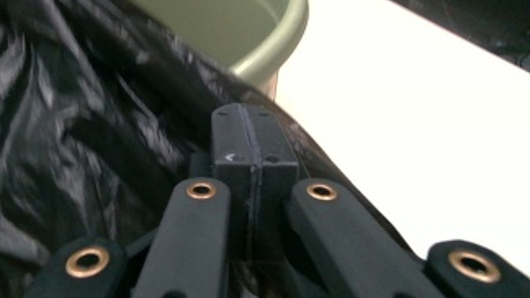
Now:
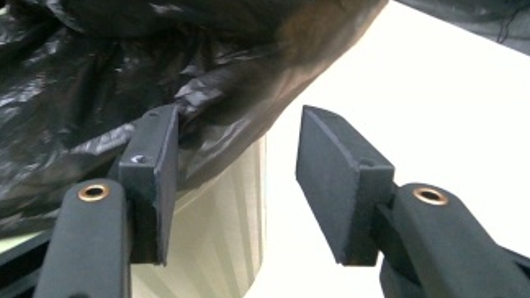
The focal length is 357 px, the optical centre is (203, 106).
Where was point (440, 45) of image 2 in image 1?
[455, 58]
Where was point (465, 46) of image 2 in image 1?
[479, 63]
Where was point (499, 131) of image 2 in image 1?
[505, 147]
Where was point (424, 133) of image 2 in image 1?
[429, 140]
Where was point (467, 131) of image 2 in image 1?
[472, 143]
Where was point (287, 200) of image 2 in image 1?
hidden
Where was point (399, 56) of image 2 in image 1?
[412, 65]
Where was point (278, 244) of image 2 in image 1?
hidden
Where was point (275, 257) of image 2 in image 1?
hidden
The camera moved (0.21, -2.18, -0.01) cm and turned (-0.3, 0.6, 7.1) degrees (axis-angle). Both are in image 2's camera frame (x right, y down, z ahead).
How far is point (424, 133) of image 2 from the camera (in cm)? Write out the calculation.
In image 1: (429, 140)
Lens distortion: small
Corrected for the turn = (429, 140) rotated by (0.3, -0.6, -7.1) degrees = (426, 110)
Shift in y = 110 − 133 = -23 px
Pixels from centre = 110 − 106 = 4 px
Depth = (focal length × move down − pixels from centre × move ahead) / shift = (357 × (-2.18) − 4 × (-0.01)) / (-23) = (-778.26 − (-0.04)) / (-23) = -778.22 / (-23) = 33.8 cm
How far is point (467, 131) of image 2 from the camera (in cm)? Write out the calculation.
In image 1: (472, 143)
Lens distortion: small
Corrected for the turn = (472, 143) rotated by (0.3, -0.6, -7.1) degrees = (468, 108)
Shift in y = 108 − 131 = -23 px
Pixels from centre = 108 − 106 = 2 px
Depth = (focal length × move down − pixels from centre × move ahead) / shift = (357 × (-2.18) − 2 × (-0.01)) / (-23) = (-778.26 − (-0.02)) / (-23) = -778.24 / (-23) = 33.8 cm
